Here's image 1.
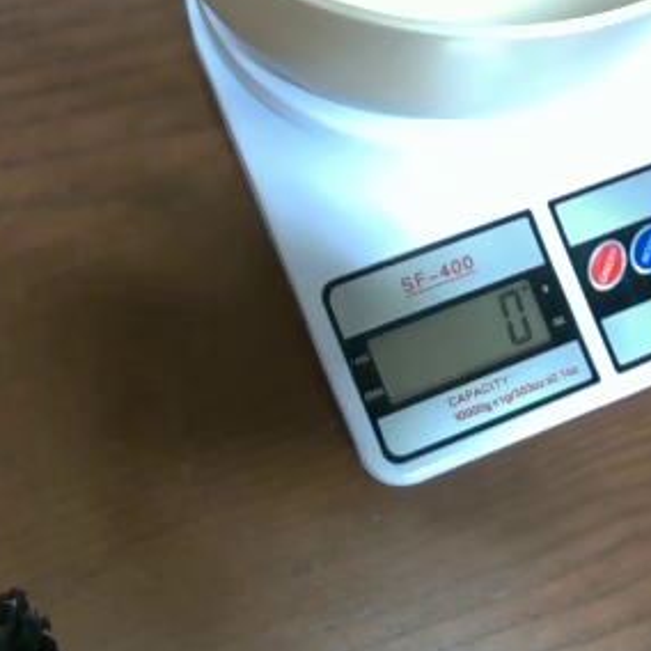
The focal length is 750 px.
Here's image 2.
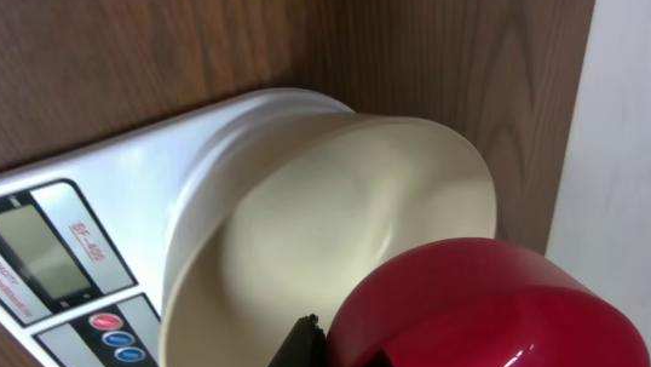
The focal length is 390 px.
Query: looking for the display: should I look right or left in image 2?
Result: left
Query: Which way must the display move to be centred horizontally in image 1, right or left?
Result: left
